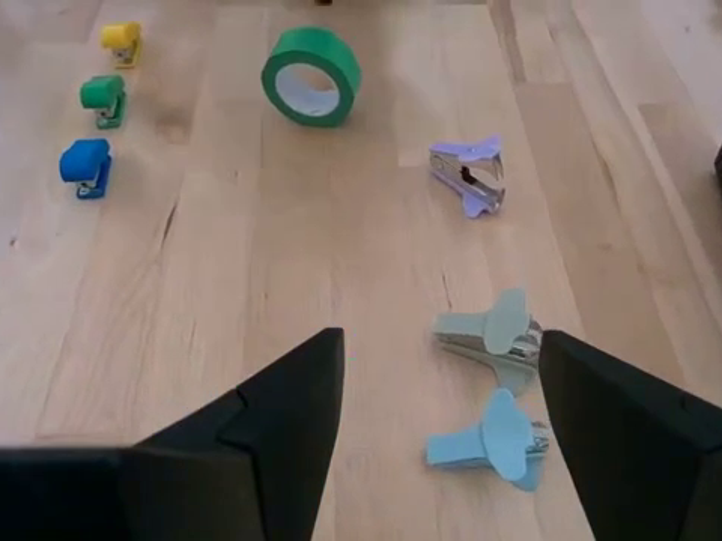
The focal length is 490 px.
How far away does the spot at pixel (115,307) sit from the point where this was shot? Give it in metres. 0.278 metres
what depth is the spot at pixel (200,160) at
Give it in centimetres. 33.2 centimetres
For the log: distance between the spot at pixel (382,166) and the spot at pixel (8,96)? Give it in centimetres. 27.3 centimetres
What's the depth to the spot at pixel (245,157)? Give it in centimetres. 33.3 centimetres
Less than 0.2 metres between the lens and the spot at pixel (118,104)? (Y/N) N
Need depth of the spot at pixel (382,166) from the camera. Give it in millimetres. 327 millimetres
